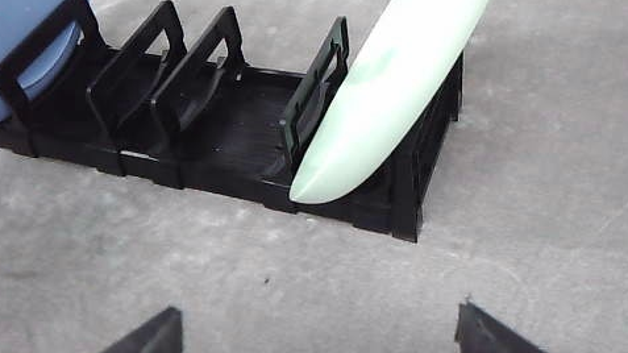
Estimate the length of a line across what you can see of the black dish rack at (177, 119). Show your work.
Real size ≈ 12.6 cm
Opposite edges: (186, 185), (224, 8)
Size in pixels = √((224 - 186)² + (185 - 8)²) = 181 px
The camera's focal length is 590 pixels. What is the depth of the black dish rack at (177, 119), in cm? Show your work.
Depth = focal length · real size / size in pixels = 590 · 12.6 / 181 = 41.1 cm
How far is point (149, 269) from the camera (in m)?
0.37
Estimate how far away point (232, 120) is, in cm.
44.6
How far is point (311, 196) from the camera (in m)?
0.30
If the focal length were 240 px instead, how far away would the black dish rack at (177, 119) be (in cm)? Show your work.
Depth = focal length · real size / size in pixels = 240 · 12.6 / 181 = 16.7 cm
